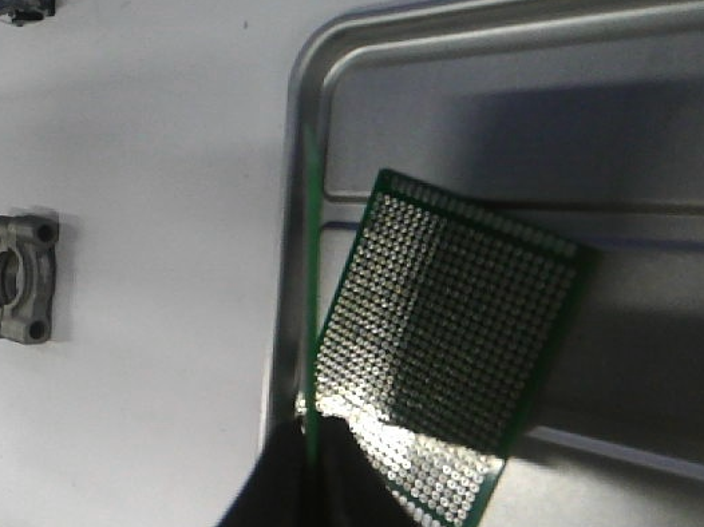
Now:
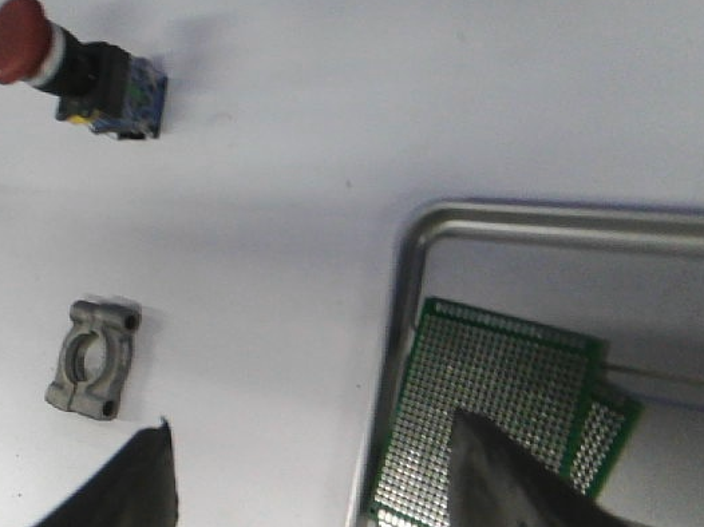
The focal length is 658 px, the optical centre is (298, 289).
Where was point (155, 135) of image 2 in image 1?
[52, 12]
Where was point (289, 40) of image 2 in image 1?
out of view
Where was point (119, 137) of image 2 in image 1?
[13, 20]
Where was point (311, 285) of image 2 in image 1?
[215, 160]
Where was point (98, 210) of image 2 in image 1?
[8, 111]
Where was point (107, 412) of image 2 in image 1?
[36, 335]
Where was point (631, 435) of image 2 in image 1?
[584, 296]
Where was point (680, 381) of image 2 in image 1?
[648, 215]
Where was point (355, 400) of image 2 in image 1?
[271, 292]
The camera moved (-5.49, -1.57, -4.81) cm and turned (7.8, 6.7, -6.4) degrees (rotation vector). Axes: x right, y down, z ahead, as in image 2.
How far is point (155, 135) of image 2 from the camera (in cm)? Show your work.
Same point in image 1: (52, 12)
Lens distortion: small
Corrected for the turn = (52, 12) rotated by (-7.8, -6.7, 6.4) degrees = (3, 72)
Parallax in x = 3 - 155 = -152 px
Pixels from centre = 3 - 298 = -295 px
Depth = (focal length * move right - pixels from centre * move ahead) / parallax = (658 * (-5.49) - (-295) * (-4.81)) / (-152) = (-3612.42 - 1418.95) / (-152) = -5031.37 / (-152) = 33.1 cm
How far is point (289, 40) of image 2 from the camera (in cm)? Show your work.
Same point in image 1: out of view, so can't triangulate
Depth by eye: about 29.2 cm
